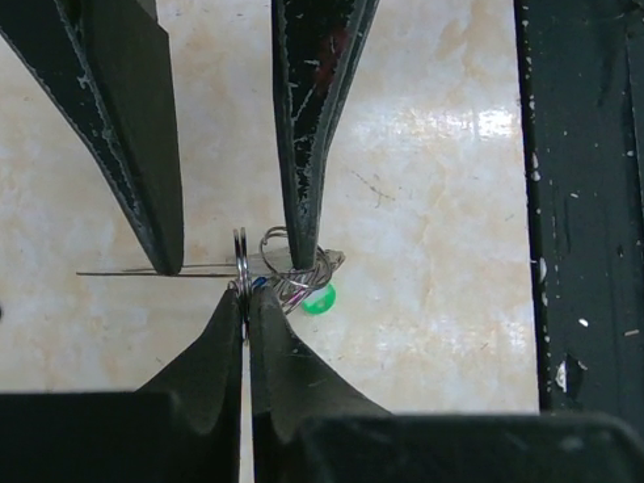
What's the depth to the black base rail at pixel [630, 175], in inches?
Around 14.8 inches
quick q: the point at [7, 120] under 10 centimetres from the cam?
Nope
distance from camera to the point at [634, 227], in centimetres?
Around 37.3 centimetres
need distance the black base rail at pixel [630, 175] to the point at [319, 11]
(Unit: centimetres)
Around 34.4 centimetres
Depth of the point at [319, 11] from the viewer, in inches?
Around 3.5 inches
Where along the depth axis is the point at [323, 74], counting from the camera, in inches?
Around 3.8 inches
